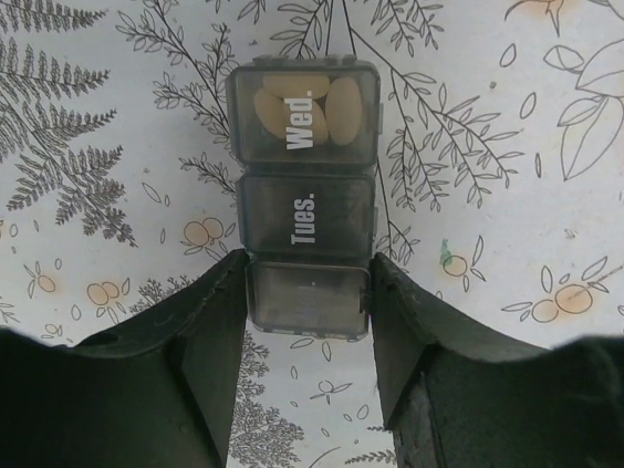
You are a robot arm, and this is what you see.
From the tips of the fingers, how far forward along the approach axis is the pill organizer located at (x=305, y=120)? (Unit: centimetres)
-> 0.7 cm
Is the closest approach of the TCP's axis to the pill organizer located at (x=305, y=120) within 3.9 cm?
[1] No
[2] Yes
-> 1
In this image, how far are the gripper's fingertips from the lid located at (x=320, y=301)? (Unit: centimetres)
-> 1.8 cm
